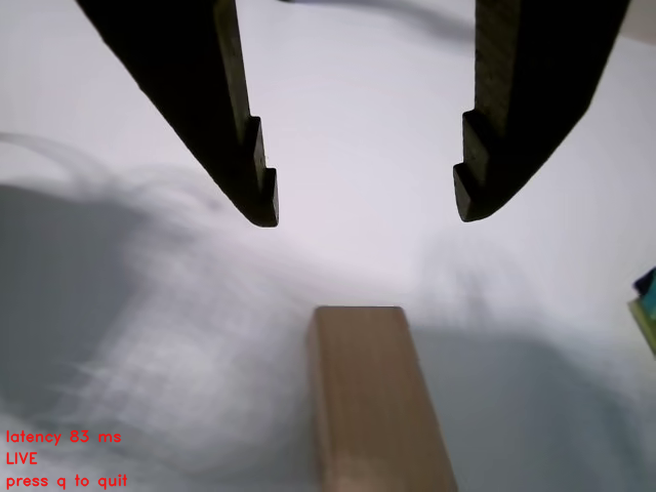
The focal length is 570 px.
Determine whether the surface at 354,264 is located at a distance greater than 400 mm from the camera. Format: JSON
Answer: {"estimate": false}
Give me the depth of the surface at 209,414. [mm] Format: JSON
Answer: {"estimate_mm": 143}
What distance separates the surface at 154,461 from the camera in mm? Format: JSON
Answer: {"estimate_mm": 134}
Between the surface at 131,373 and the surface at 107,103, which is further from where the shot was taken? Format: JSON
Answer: {"estimate": "surface at 107,103"}
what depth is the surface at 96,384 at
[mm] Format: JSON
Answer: {"estimate_mm": 141}
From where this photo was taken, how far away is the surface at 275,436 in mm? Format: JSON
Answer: {"estimate_mm": 142}
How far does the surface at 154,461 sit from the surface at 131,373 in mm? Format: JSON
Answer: {"estimate_mm": 25}
